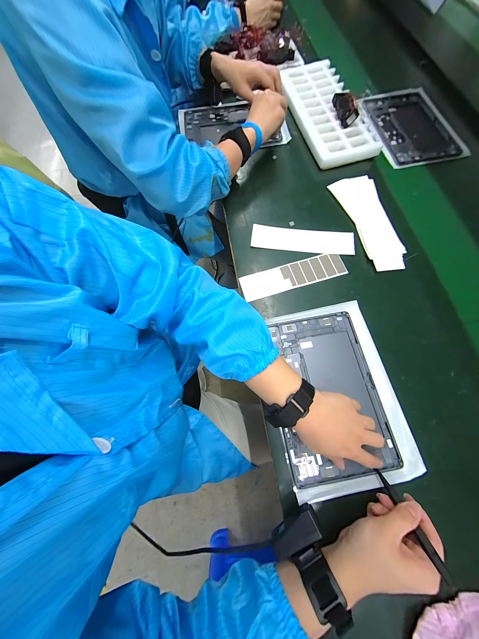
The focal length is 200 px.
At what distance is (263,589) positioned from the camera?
24.5cm

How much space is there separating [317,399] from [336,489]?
0.168 m

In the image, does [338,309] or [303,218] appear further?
[303,218]

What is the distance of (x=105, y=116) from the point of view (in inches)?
12.21

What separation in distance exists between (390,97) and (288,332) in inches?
29.62

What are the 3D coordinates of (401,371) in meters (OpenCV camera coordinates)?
(0.284, 0.091, 0.357)

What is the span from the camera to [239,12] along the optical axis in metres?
0.629

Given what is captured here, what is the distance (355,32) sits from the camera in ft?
2.768

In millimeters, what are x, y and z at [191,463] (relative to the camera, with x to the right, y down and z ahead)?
(-105, 313, 444)

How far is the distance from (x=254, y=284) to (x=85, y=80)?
388 mm

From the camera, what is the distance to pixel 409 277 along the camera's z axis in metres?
0.399

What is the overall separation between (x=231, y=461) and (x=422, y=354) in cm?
45.0

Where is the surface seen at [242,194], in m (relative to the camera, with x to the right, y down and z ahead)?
(0.007, -0.303, 0.494)

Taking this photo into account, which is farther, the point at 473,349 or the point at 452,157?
the point at 452,157

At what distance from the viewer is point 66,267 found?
171 mm

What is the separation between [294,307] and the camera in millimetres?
392

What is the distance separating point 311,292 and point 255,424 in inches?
14.17

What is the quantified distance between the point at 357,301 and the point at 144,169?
44.6cm

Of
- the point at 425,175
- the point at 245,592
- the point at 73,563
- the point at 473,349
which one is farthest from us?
the point at 425,175

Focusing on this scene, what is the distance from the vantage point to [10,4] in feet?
0.863

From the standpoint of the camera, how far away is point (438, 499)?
305 millimetres

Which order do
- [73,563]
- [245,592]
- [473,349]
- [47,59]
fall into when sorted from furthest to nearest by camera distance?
[473,349]
[47,59]
[245,592]
[73,563]

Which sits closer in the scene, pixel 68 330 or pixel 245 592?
pixel 68 330
